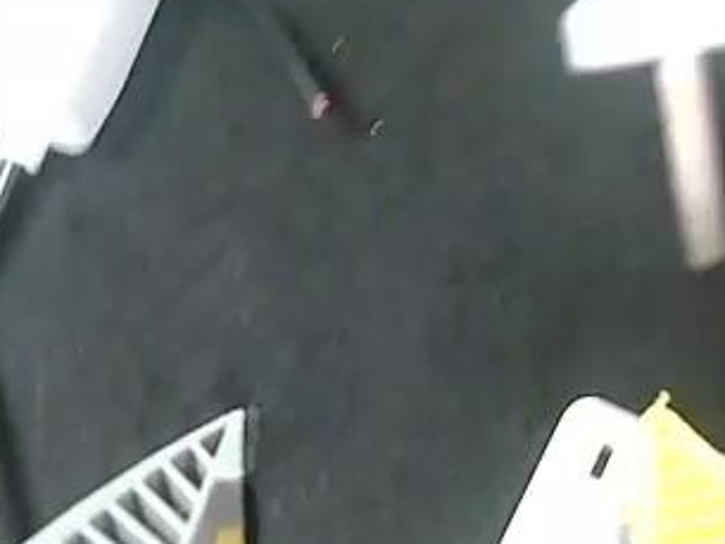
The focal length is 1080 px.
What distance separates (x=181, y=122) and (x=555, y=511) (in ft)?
0.387

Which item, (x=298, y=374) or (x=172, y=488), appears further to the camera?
(x=298, y=374)

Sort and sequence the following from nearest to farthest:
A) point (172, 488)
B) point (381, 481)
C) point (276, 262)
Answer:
point (172, 488) → point (381, 481) → point (276, 262)

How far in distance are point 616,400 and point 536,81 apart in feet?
0.229

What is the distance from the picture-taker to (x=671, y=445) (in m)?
0.116

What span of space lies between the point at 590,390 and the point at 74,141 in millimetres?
124

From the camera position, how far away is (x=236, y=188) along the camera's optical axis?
0.235 m

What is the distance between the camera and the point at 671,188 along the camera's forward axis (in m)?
0.214

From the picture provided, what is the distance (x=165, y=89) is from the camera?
0.248 meters

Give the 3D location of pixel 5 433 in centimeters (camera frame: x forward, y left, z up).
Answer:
(22.5, 7.5, -3.4)

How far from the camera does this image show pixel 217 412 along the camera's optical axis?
217 millimetres

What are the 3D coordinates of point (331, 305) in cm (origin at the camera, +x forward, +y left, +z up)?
(22.0, 0.6, -0.7)

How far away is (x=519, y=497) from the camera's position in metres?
0.198

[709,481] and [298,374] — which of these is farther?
[298,374]

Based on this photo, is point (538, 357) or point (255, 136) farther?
point (255, 136)

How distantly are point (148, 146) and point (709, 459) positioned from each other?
162 millimetres

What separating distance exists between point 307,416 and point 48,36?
0.336 feet

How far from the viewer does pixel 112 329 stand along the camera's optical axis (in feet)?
0.750

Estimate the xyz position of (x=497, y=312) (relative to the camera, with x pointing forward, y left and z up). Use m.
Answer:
(0.212, -0.026, -0.008)

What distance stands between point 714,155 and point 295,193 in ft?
0.277

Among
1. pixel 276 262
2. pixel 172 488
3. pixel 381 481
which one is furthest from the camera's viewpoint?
pixel 276 262

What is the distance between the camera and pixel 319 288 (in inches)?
8.74

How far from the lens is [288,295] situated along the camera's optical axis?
0.731 ft
